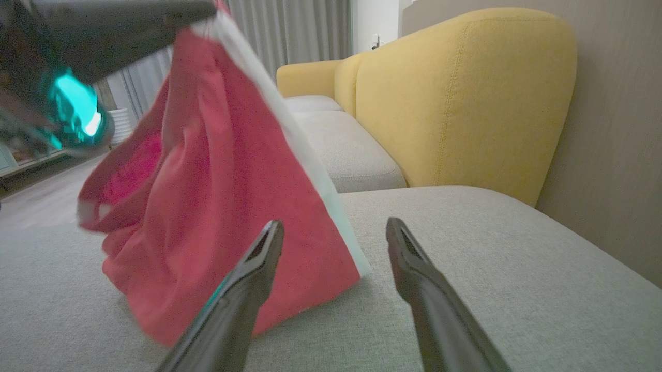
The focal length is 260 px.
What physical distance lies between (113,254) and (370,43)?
8.446ft

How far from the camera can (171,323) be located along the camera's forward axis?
0.185 m

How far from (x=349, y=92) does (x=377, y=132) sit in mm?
739

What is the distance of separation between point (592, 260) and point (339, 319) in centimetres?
30.0

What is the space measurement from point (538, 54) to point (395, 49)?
0.462 metres

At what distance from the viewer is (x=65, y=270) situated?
288 millimetres

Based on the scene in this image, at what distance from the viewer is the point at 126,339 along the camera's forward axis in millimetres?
205

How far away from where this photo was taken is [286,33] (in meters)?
3.093

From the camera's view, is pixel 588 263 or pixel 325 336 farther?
pixel 588 263

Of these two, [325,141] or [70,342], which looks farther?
[325,141]

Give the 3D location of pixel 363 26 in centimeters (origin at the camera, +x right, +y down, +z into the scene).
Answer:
(31.5, -178.3, 247.5)

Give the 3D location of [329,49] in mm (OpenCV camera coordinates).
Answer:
(-21, -2002, 3207)

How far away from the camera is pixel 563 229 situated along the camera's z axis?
0.347m

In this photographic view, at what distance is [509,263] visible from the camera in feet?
0.899

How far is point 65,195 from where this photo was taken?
1550mm

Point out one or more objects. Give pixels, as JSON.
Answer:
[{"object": "red garment", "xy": [222, 206]}]

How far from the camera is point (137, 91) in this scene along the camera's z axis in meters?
3.221

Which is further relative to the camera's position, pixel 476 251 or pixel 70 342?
pixel 476 251
